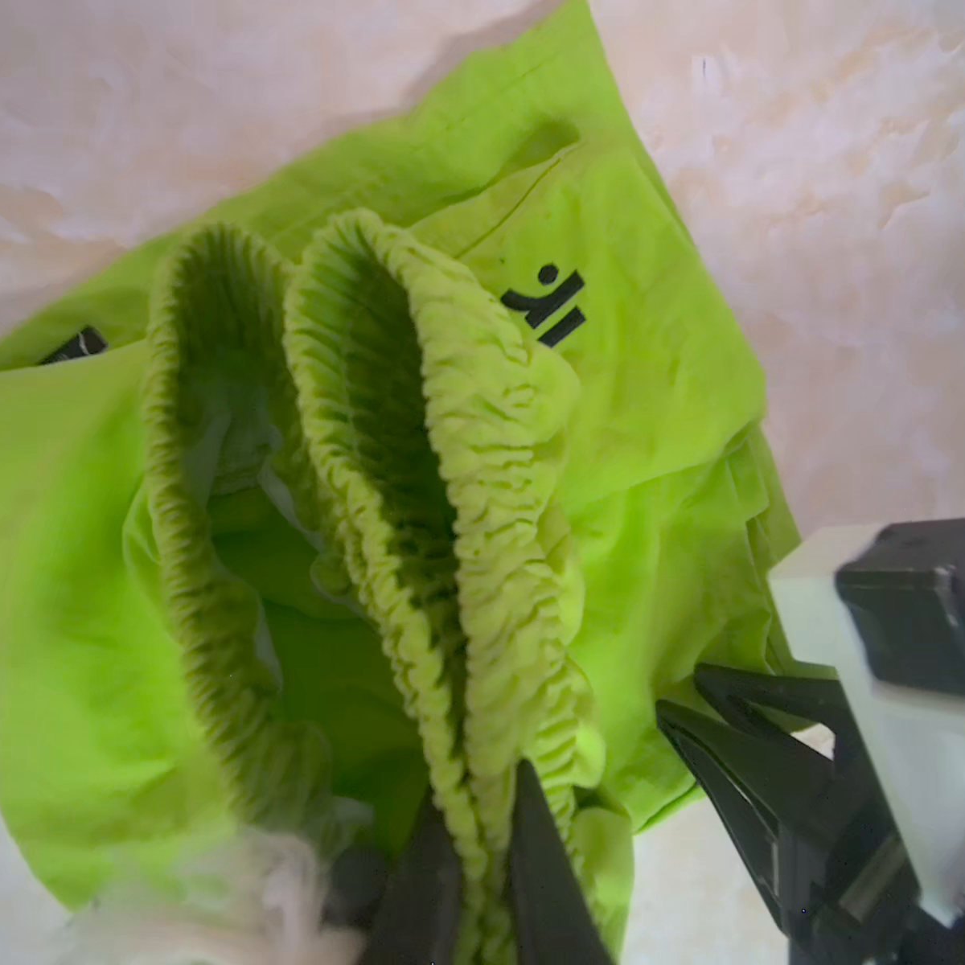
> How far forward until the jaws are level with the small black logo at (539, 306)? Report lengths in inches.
5.7 inches
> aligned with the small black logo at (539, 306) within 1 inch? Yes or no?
no
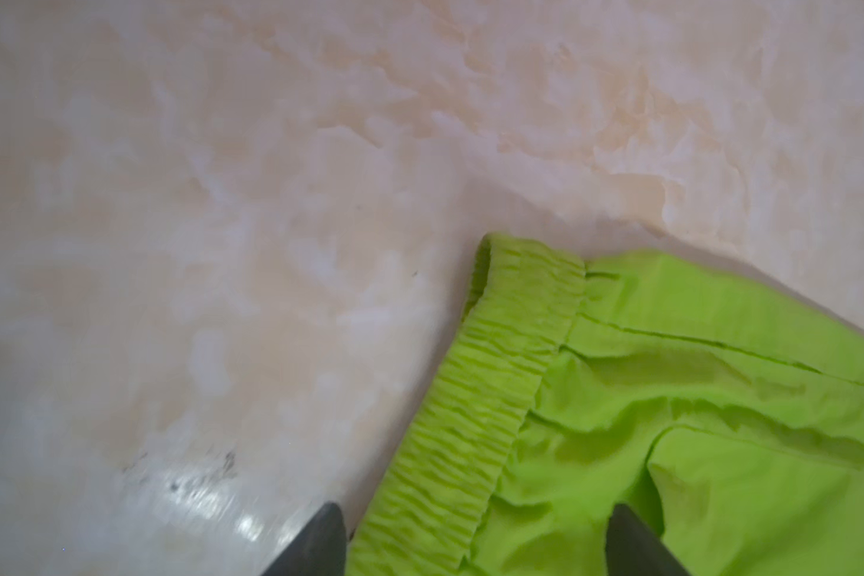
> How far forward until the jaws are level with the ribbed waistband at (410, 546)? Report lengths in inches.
1.6 inches
